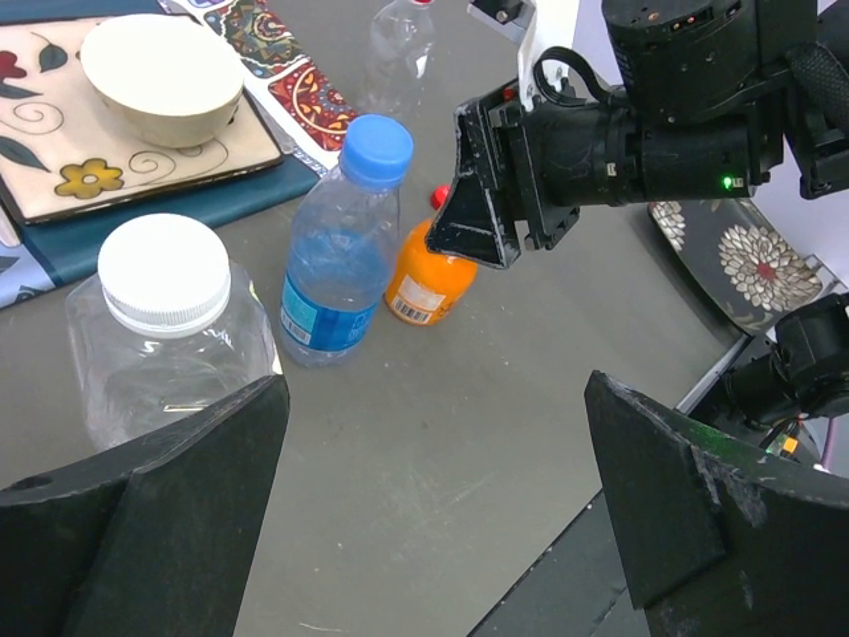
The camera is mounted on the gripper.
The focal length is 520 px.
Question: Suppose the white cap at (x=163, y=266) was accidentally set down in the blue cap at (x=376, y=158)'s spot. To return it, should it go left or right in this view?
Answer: left

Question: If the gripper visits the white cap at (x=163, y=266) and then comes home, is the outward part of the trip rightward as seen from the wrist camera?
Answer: no

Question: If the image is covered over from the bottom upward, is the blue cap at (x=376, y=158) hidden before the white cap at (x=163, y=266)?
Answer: no

